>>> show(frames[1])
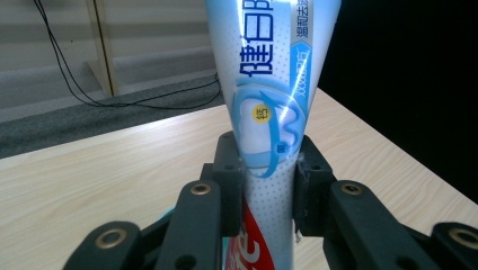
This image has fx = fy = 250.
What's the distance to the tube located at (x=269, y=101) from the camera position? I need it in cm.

8 cm

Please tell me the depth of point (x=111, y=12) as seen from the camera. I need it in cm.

120 cm

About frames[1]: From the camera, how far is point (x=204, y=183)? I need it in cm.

8 cm

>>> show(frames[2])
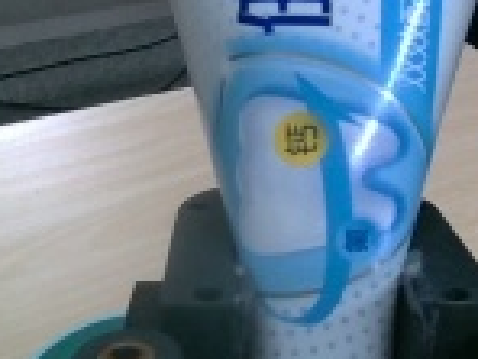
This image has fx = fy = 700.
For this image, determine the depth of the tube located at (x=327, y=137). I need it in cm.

8 cm

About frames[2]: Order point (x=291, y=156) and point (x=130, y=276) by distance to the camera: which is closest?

point (x=291, y=156)

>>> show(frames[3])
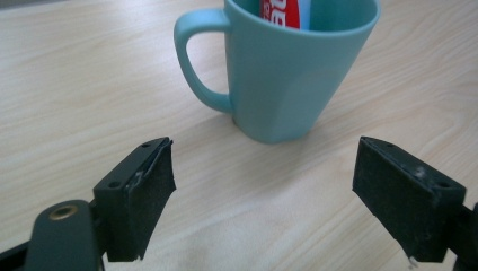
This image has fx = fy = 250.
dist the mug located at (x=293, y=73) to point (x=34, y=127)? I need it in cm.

20 cm

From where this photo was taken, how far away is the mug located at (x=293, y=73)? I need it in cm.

13 cm

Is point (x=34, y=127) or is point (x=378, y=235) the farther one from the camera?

point (x=34, y=127)

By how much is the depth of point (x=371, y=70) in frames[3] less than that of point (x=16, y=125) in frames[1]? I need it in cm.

93 cm

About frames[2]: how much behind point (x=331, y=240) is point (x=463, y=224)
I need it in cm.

36 cm

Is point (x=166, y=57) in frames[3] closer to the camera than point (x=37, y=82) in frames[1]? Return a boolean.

true

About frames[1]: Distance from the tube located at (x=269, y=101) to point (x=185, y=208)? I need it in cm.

4 cm

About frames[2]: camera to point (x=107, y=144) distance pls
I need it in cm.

44 cm

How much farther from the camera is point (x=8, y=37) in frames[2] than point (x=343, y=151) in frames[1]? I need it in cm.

124 cm

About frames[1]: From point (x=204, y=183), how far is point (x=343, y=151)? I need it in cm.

43 cm

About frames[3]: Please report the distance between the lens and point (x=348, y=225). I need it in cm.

16 cm

